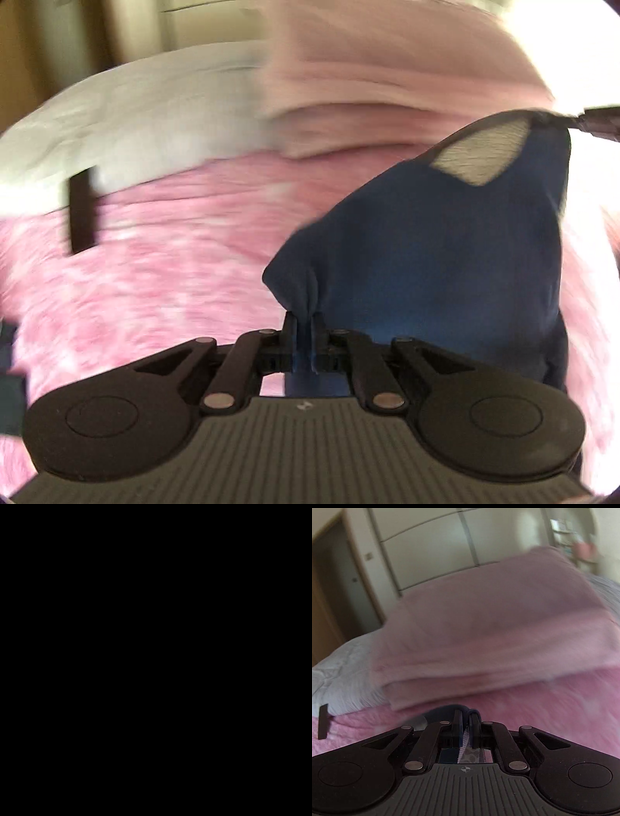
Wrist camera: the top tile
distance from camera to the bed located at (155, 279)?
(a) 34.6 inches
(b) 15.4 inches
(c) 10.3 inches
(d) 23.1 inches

(b)

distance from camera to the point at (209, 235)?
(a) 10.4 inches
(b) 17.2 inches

(b)

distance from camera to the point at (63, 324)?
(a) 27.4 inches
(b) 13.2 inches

(b)

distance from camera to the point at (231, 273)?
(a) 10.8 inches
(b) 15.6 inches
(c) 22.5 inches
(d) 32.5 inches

(b)

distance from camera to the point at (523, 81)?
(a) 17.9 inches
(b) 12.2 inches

(a)

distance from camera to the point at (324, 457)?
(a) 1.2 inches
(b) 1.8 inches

(b)

